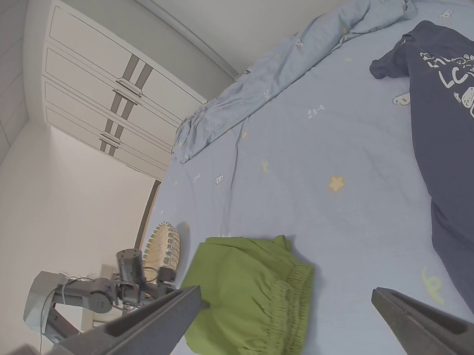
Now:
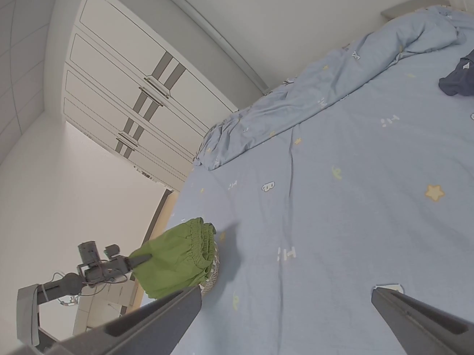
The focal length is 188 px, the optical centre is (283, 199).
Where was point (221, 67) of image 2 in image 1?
[189, 60]
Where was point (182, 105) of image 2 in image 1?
[155, 102]
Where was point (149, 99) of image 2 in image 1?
[123, 99]
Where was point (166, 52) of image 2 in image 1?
[132, 55]
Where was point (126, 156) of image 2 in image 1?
[111, 154]
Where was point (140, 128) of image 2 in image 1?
[120, 127]
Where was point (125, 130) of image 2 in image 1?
[106, 130]
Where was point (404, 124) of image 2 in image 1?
[327, 113]
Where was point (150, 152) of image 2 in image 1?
[132, 148]
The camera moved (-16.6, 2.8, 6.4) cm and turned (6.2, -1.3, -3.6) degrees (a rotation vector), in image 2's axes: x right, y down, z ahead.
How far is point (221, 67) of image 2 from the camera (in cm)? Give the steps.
Same point in image 1: (189, 60)
Lens distortion: too large to triangulate
Estimated depth ≈ 122.6 cm
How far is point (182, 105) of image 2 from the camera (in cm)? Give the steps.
Same point in image 1: (155, 102)
Lens distortion: too large to triangulate
Estimated depth ≈ 125.5 cm
